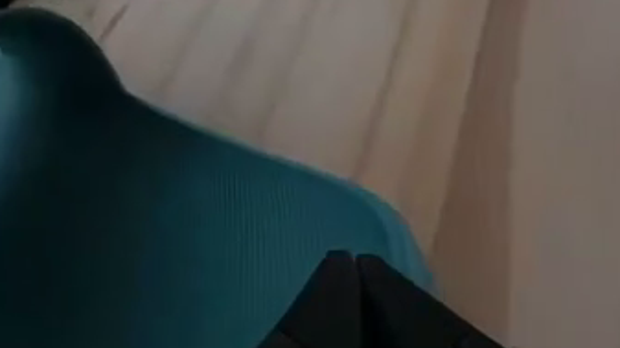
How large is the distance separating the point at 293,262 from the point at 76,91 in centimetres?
10.4

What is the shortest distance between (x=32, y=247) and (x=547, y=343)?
14.7cm

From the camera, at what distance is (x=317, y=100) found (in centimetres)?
20.3

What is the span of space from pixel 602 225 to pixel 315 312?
0.325 feet

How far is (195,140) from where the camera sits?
7.33 inches

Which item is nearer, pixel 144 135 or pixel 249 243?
pixel 249 243

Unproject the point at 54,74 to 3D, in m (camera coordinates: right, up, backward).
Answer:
(-0.087, 0.034, -0.201)

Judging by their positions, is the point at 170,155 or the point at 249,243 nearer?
the point at 249,243

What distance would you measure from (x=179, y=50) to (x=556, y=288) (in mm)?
170

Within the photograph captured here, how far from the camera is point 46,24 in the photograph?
0.620ft

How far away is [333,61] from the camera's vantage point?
0.212m

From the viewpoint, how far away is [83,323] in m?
0.163

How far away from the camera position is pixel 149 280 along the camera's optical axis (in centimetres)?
16.7

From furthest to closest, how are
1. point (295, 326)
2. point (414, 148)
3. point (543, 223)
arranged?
point (414, 148)
point (543, 223)
point (295, 326)

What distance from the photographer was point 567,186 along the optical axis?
156mm

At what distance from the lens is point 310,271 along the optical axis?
15.1 centimetres

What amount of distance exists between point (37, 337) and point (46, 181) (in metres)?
0.054

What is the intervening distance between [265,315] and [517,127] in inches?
3.50

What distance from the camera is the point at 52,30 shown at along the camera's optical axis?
0.191 metres

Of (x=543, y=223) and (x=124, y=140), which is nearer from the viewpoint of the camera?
(x=543, y=223)

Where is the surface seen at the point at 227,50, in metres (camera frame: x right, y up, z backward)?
(-0.033, 0.048, -0.234)

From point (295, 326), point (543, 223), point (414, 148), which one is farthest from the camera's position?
point (414, 148)

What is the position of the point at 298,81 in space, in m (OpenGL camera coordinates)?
(-0.004, 0.032, -0.211)
